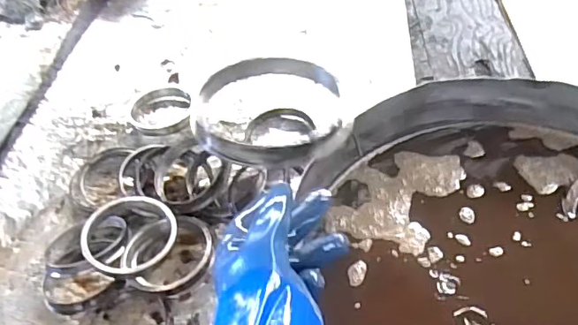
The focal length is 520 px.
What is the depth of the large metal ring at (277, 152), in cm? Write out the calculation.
Opposite edges: (191, 120), (341, 120)
Real size ≈ 16.9 cm
Size in pixels = 341 − 191 = 150 px
Distance = focal length × real size ÷ size in pixels = 520 × 16.9 ÷ 150 = 58.6 cm
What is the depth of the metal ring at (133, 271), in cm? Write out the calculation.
Opposite edges: (79, 236), (176, 236)
Real size ≈ 18.5 cm
Size in pixels = 176 − 79 = 97 px
Distance = focal length × real size ÷ size in pixels = 520 × 18.5 ÷ 97 = 99.2 cm
